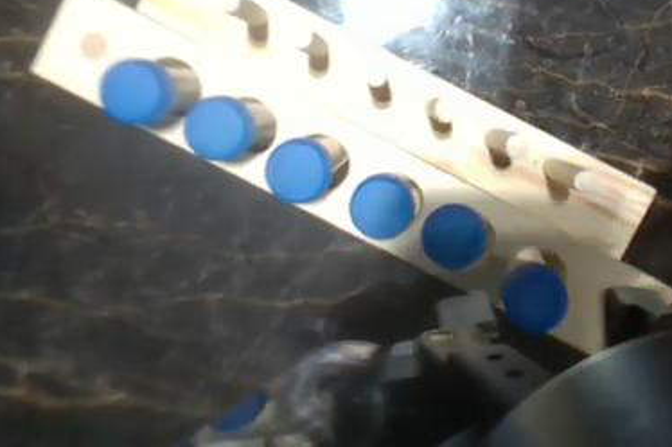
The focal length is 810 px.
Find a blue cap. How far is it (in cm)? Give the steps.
Position in the image: (457, 234)
Edge pixels: (431, 213), (476, 259)
Span in pixels = sqrt((476 - 431)^2 + (259 - 213)^2) = 64 px
Actual span: about 2.1 cm
Distance = focal length * actual span / span in pixels = 810 * 2.1 / 64 = 26.6 cm
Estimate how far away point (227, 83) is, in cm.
28.2
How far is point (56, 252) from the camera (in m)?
0.369
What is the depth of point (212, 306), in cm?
37.2
